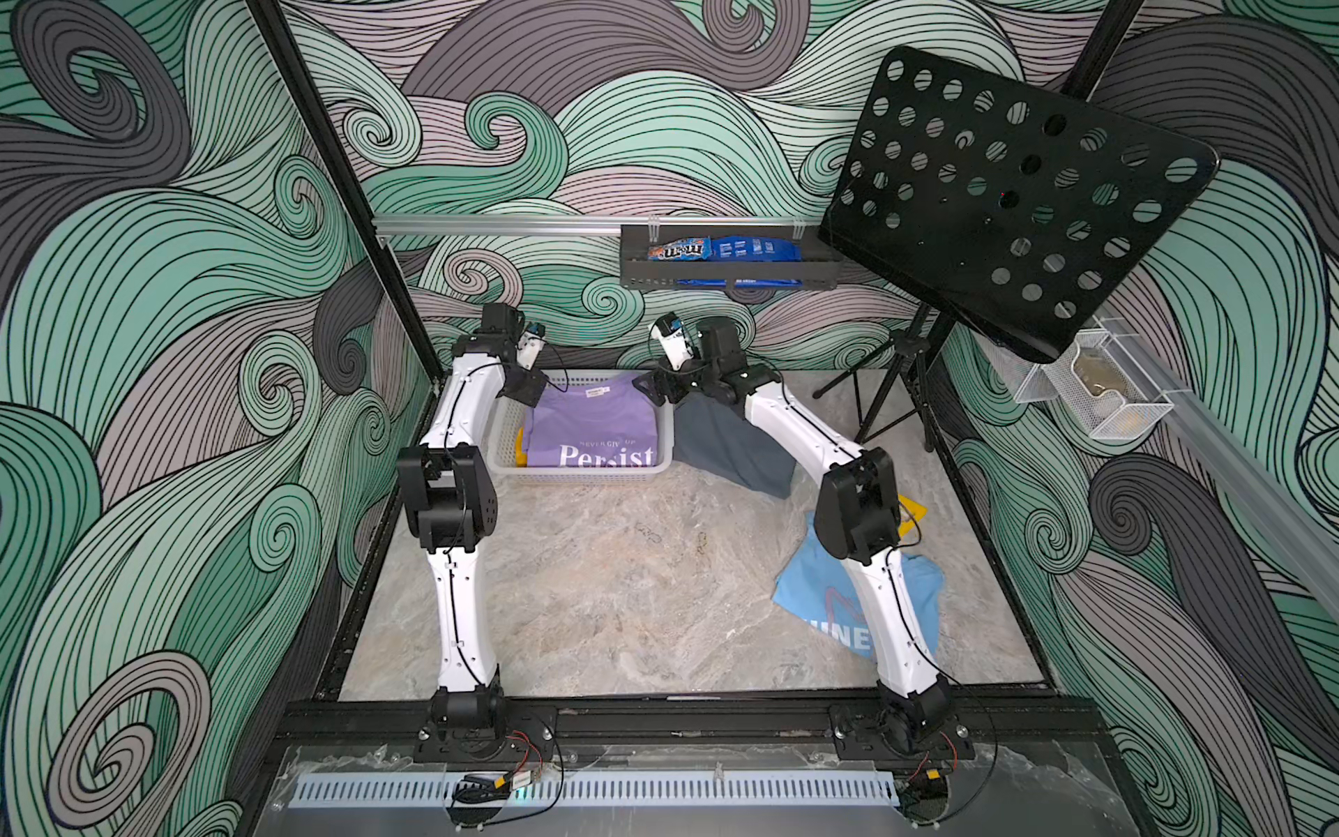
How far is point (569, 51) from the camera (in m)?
0.782
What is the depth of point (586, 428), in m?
1.067
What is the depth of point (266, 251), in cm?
73.3
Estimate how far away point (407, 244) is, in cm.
101.8
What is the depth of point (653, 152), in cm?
89.4
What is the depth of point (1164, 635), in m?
0.678
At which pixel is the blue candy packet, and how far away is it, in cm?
(743, 248), 93.7 cm
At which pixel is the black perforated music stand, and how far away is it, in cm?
(981, 194), 66.0 cm
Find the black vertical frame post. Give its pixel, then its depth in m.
(300, 68), 0.766 m
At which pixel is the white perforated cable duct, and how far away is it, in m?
(301, 790), 0.702 m
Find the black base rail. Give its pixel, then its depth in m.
(517, 730), 0.740 m
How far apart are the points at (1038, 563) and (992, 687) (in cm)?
23.5
